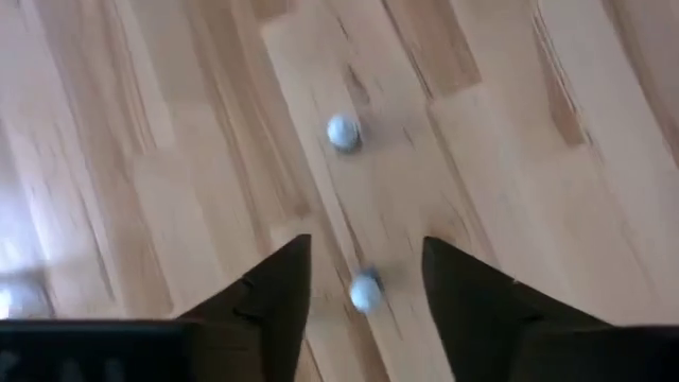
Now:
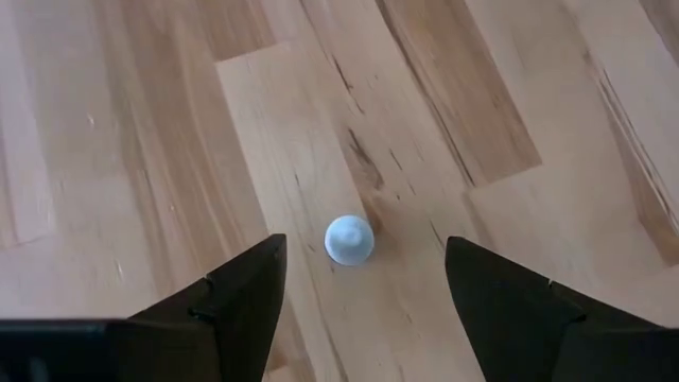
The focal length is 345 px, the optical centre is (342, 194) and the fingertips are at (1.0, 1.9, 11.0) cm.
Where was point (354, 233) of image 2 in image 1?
[352, 134]
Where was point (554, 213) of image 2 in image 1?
[489, 116]
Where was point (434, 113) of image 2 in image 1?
[406, 50]
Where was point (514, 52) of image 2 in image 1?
out of view
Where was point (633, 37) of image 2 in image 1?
out of view
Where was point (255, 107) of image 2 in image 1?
[287, 56]
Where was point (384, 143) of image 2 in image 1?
[372, 74]
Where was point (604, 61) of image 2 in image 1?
out of view
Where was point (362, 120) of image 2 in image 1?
[357, 59]
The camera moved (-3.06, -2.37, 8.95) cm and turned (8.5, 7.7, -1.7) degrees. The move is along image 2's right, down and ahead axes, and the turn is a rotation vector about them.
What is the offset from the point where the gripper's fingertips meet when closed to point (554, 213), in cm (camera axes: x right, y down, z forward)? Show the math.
Match in image 1: (489, 116)
Lens distortion: small
Without the rotation = (489, 116) rotated by (-8.5, -7.7, 1.7) degrees = (436, 174)
Disparity in x = 436 - 554 = -118 px
Pixels from centre = 436 - 342 = 94 px
Depth = (focal length · move right - pixels from centre · move ahead) / disparity = (345 · (-3.06) - 94 · 8.95) / (-118) = (-1055.7 - 841.3) / (-118) = -1897 / (-118) = 16.1 cm
Right of the camera = (x - centre x) · depth / focal length = (554 - 342) · 16.1 / 345 = 9.9 cm
Down from the camera = (y - centre y) · depth / focal length = (213 - 194) · 16.1 / 345 = 0.9 cm
From the fingertips = (right, down, depth) - fingertips = (9.9, 0.9, 16.1) - (1.0, 1.9, 11.0) = (8.9, -1.0, 5.1) cm
Would closing now pinch that exact spot? no
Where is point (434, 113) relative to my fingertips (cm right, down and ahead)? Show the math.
Match in image 1: (406, 50)
Lens distortion: small
Without the rotation = (406, 50) rotated by (-8.5, -7.7, 1.7) degrees = (360, 110)
Disparity in x = 360 - 434 = -74 px
Pixels from centre = 360 - 342 = 18 px
Depth = (focal length · move right - pixels from centre · move ahead) / disparity = (345 · (-3.06) - 18 · 8.95) / (-74) = (-1055.7 - 161.1) / (-74) = -1216.8 / (-74) = 16.4 cm
Right of the camera = (x - centre x) · depth / focal length = (434 - 342) · 16.4 / 345 = 4.4 cm
Down from the camera = (y - centre y) · depth / focal length = (113 - 194) · 16.4 / 345 = -3.9 cm
From the fingertips = (right, down, depth) - fingertips = (4.4, -3.9, 16.4) - (1.0, 1.9, 11.0) = (3.4, -5.8, 5.4) cm
Would closing now pinch that exact spot? no
